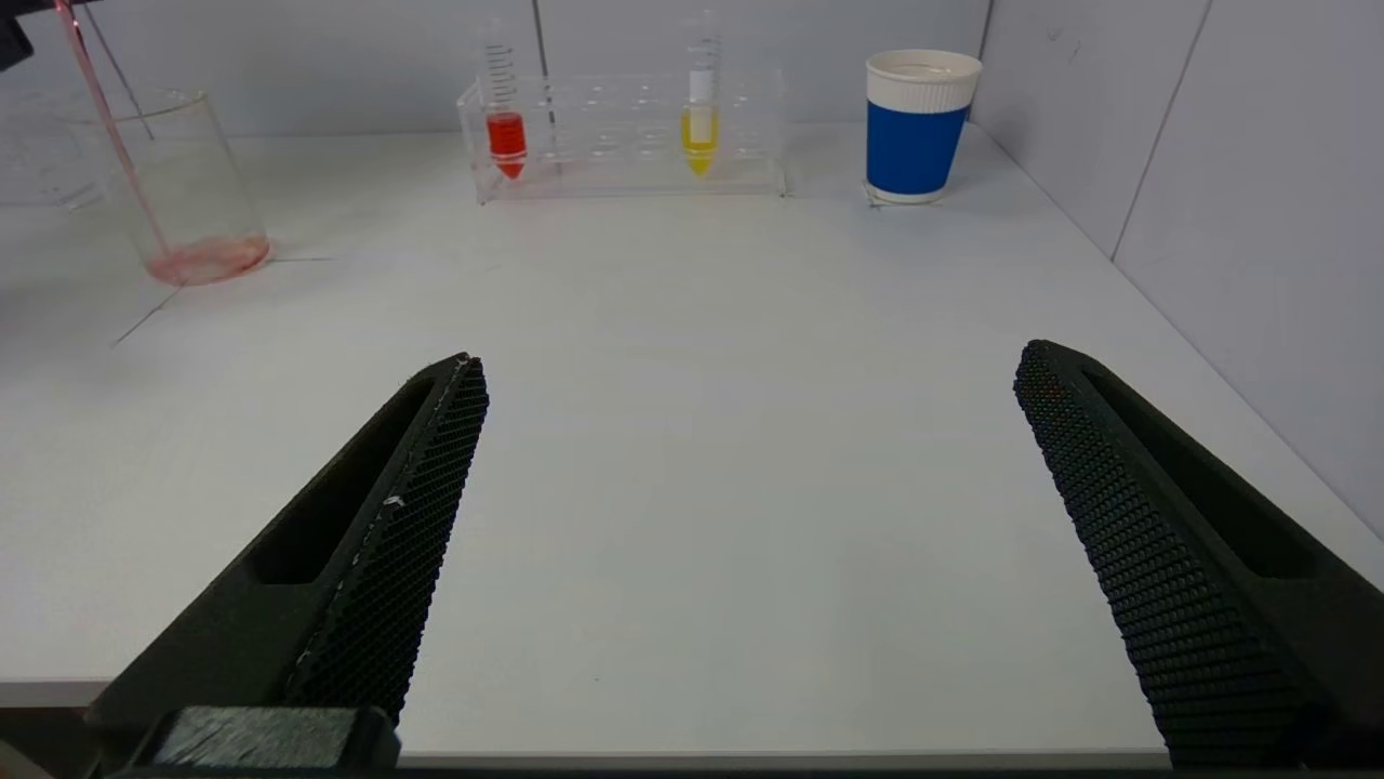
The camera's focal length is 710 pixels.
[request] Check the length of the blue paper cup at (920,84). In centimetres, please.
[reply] 10.9 cm, roughly.
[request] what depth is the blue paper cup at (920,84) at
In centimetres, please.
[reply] Depth: 45.5 cm.
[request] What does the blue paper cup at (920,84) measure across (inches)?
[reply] 2.5 in, roughly.
